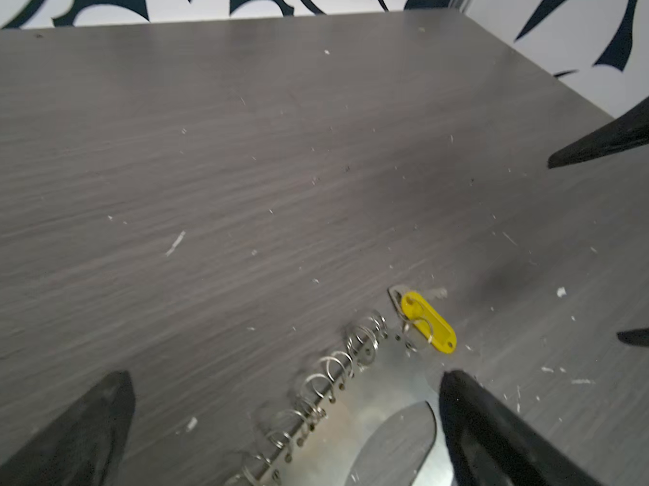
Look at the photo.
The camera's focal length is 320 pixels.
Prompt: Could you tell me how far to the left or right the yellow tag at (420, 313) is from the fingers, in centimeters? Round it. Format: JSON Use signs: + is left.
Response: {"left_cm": -11}

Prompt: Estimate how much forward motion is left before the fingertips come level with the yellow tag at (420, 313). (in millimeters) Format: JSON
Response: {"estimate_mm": 127}

